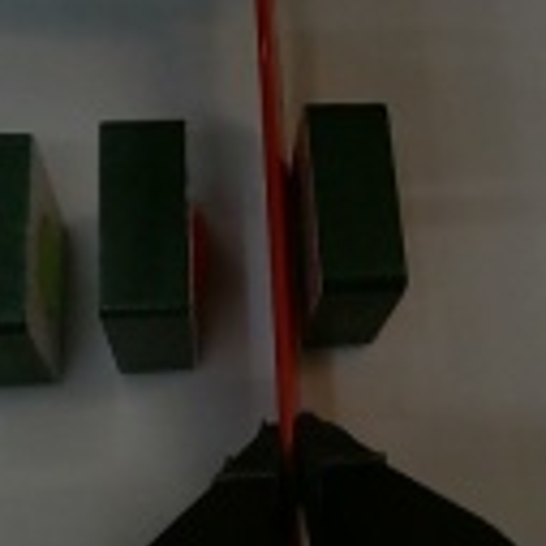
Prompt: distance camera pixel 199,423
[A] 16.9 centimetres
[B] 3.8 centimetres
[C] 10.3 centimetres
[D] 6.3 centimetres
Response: A

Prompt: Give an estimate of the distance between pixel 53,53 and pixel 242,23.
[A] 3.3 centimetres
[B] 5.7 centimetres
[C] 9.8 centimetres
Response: B

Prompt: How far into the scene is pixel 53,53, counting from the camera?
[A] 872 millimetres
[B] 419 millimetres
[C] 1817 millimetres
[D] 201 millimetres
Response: D

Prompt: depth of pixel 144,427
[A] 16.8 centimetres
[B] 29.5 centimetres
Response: A

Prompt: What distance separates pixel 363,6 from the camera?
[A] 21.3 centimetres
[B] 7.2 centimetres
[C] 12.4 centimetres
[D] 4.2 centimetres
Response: A

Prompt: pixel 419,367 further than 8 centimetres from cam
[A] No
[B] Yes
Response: B

